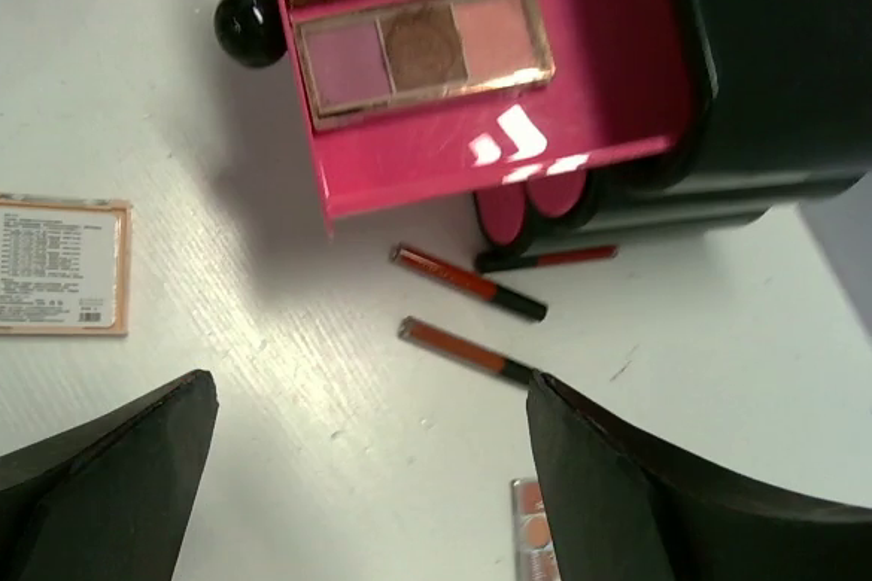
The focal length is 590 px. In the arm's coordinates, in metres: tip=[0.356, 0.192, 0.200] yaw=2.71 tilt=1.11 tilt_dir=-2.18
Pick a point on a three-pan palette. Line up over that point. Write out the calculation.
Three-pan palette: pixel (427, 48)
Spot straight below the gripper: (275, 411)
Gap right in the picture ≈ 0.041 m
Gap up in the picture ≈ 0.148 m
Picture right, in the arm's axes = (cos(yaw), sin(yaw)) = (cos(2.71), sin(2.71)) = (-0.908, 0.418)
Picture up, in the arm's axes = (-sin(yaw), cos(yaw)) = (-0.418, -0.908)
Move = gap right × picture right + gap up × picture up = 0.041 × (-0.908, 0.418) + 0.148 × (-0.418, -0.908) = (-0.099, -0.117) m
Goal = tip + move = (0.356, 0.192) + (-0.099, -0.117) = (0.257, 0.075) m
Distance to move = √((-0.099)² + (-0.117)²) = 0.153 m
Lined up already (within 0.02 m)? 0.153 ≥ 0.02, so no
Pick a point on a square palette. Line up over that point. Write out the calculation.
Square palette: pixel (49, 264)
Spot straight below the gripper: (275, 411)
Gap right in the picture ≈ -0.116 m
Gap up in the picture ≈ 0.071 m
Picture right, in the arm's axes = (cos(yaw), sin(yaw)) = (cos(2.71), sin(2.71)) = (-0.908, 0.418)
Picture up, in the arm's axes = (-sin(yaw), cos(yaw)) = (-0.418, -0.908)
Move = gap right × picture right + gap up × picture up = -0.116 × (-0.908, 0.418) + 0.071 × (-0.418, -0.908) = (0.076, -0.113) m
Goal = tip + move = (0.356, 0.192) + (0.076, -0.113) = (0.432, 0.079) m
Distance to move = √(0.076² + (-0.113)²) = 0.136 m
Lined up already (within 0.02 m)? 0.136 ≥ 0.02, so no
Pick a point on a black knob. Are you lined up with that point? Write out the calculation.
Black knob: pixel (249, 24)
Spot straight below the gripper: (275, 411)
Gap right in the picture ≈ -0.032 m
Gap up in the picture ≈ 0.143 m
Picture right, in the arm's axes = (cos(yaw), sin(yaw)) = (cos(2.71), sin(2.71)) = (-0.908, 0.418)
Picture up, in the arm's axes = (-sin(yaw), cos(yaw)) = (-0.418, -0.908)
Move = gap right × picture right + gap up × picture up = -0.032 × (-0.908, 0.418) + 0.143 × (-0.418, -0.908) = (-0.031, -0.143) m
Goal = tip + move = (0.356, 0.192) + (-0.031, -0.143) = (0.325, 0.049) m
Distance to move = √((-0.031)² + (-0.143)²) = 0.146 m
Lined up (within 0.02 m)? 0.146 ≥ 0.02, so no
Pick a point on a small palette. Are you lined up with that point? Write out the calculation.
Small palette: pixel (531, 535)
Spot straight below the gripper: (275, 411)
Gap right in the picture ≈ 0.159 m
Gap up in the picture ≈ -0.072 m
Picture right, in the arm's axes = (cos(yaw), sin(yaw)) = (cos(2.71), sin(2.71)) = (-0.908, 0.418)
Picture up, in the arm's axes = (-sin(yaw), cos(yaw)) = (-0.418, -0.908)
Move = gap right × picture right + gap up × picture up = 0.159 × (-0.908, 0.418) + (-0.072) × (-0.418, -0.908) = (-0.114, 0.132) m
Goal = tip + move = (0.356, 0.192) + (-0.114, 0.132) = (0.242, 0.324) m
Distance to move = √((-0.114)² + 0.132²) = 0.174 m
Lined up (within 0.02 m)? 0.174 ≥ 0.02, so no
